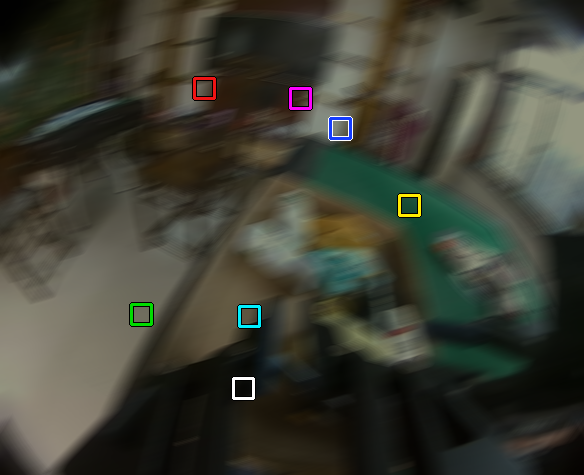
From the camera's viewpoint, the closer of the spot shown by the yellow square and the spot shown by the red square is the spot shown by the yellow square.
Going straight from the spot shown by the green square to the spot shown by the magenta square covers 2181mm.
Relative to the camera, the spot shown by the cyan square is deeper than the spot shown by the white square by 123mm.
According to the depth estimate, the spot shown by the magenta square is 1863mm from the camera.
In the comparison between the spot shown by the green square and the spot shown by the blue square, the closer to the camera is the spot shown by the green square.
